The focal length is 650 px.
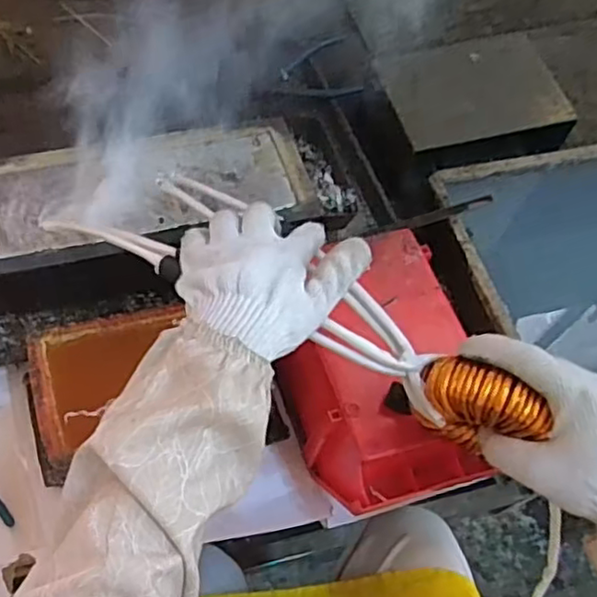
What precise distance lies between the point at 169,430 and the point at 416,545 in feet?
1.409

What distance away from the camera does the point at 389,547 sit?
69.0 centimetres

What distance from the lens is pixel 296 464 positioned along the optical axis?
23.99 inches

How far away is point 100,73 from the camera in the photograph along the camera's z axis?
660mm

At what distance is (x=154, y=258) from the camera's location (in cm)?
50.0

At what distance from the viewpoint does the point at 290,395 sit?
0.636 meters

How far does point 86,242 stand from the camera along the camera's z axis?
0.616 metres

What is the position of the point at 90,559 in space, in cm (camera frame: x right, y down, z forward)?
(-10.9, 13.7, 31.5)

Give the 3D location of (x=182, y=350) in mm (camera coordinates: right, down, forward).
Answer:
(-71, 32, 383)

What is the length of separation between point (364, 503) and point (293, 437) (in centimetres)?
12.7

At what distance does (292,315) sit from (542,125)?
0.537 meters

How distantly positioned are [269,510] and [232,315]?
22.5 centimetres

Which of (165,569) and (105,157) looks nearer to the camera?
(165,569)

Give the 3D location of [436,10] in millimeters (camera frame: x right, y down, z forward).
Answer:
(194, -416, 1085)

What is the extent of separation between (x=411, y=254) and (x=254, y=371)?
28.7 cm

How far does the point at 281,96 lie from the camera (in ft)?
2.900

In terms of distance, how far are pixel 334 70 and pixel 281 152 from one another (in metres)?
0.227

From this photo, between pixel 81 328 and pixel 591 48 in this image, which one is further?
pixel 591 48

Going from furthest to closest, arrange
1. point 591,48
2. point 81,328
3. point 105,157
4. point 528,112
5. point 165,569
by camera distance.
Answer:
1. point 591,48
2. point 528,112
3. point 105,157
4. point 81,328
5. point 165,569

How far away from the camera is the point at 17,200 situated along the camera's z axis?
625 mm

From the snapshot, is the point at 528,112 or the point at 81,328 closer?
the point at 81,328

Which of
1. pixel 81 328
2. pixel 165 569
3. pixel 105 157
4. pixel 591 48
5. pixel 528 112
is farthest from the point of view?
pixel 591 48

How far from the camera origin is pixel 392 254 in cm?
62.9
